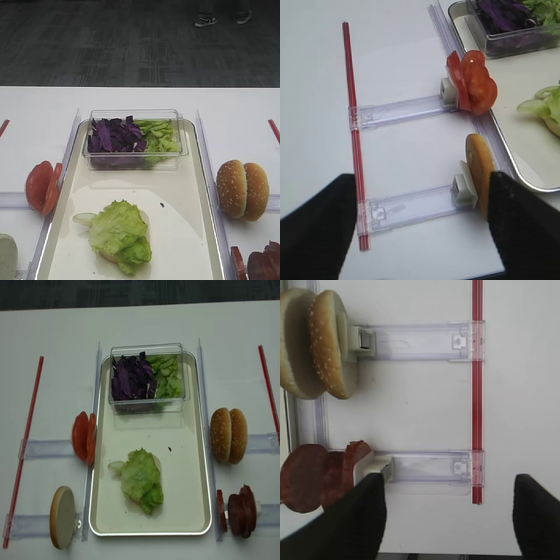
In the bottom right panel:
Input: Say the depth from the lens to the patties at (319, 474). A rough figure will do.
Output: The camera is 26 cm from the patties at (319, 474).
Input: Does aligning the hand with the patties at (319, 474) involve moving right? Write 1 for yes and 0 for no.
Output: 0
